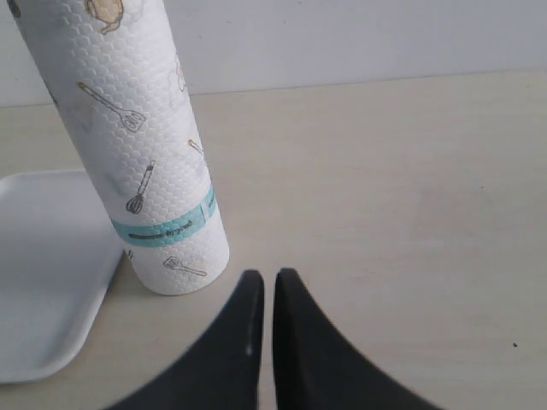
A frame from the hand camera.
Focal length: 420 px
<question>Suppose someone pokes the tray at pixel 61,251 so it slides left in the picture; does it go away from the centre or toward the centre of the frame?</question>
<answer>Away from the centre.</answer>
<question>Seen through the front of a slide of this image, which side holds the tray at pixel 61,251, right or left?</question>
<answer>Left.</answer>
